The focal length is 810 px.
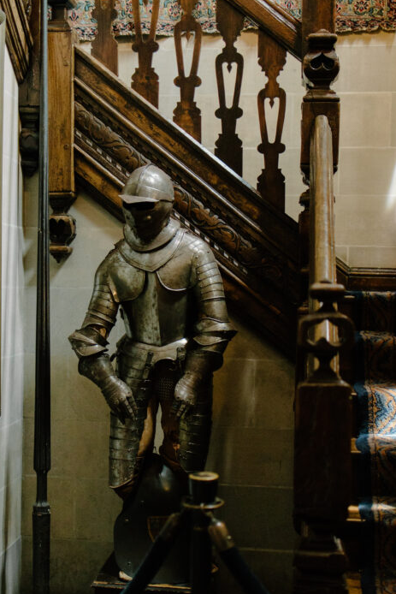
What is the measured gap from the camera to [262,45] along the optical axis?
3881 mm

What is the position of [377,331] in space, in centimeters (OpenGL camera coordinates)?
(79, -15, -360)

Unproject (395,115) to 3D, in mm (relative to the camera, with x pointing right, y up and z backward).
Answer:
(1219, 1120, -5113)

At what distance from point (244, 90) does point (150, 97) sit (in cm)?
136

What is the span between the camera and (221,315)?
11.2 feet

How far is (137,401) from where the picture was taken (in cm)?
347

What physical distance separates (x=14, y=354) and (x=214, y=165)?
1.34m

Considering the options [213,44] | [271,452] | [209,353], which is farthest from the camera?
[213,44]

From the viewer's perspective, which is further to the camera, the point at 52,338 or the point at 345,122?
the point at 345,122

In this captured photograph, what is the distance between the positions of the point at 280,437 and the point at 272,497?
30cm

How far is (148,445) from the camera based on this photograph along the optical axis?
355cm

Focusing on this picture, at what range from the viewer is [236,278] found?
3.84 m

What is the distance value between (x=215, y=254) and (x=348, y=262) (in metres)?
1.58

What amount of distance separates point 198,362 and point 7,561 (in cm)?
145

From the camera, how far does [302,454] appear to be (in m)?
2.12

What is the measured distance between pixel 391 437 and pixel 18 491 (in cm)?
197

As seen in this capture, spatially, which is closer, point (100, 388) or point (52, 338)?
point (100, 388)

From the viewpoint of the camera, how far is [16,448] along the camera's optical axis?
4.00 m

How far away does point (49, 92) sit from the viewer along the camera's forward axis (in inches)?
156

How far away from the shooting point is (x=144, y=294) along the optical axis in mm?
3435

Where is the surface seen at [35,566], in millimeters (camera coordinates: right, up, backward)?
(-716, -1186, -3469)

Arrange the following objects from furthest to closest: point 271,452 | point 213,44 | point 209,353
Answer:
point 213,44
point 271,452
point 209,353

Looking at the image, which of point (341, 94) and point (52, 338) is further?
point (341, 94)
